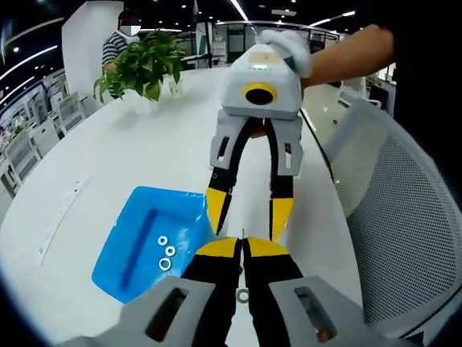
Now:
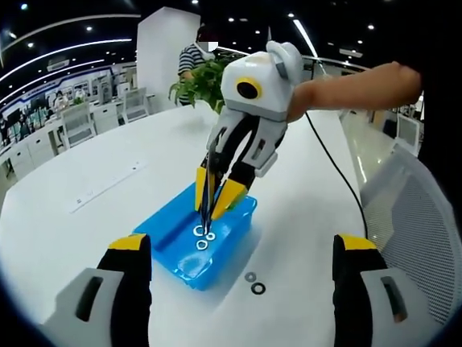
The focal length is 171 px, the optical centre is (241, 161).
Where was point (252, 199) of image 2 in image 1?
[202, 197]
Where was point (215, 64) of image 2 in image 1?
[138, 47]
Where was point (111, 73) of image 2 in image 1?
[43, 88]
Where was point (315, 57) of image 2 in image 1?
[245, 21]
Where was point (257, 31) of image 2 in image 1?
[184, 6]
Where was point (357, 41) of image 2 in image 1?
[291, 0]
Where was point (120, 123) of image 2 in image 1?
[60, 138]
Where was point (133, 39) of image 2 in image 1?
[58, 45]
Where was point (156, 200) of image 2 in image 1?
[105, 222]
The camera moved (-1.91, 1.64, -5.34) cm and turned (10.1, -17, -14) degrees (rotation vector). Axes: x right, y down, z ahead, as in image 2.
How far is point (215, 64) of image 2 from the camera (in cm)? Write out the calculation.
Match in image 1: (138, 47)
Lens distortion: too large to triangulate
Depth by eye ≈ 68.1 cm
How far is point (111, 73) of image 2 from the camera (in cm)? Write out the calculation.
Match in image 1: (43, 88)
Lens distortion: too large to triangulate
Depth by eye ≈ 358.0 cm
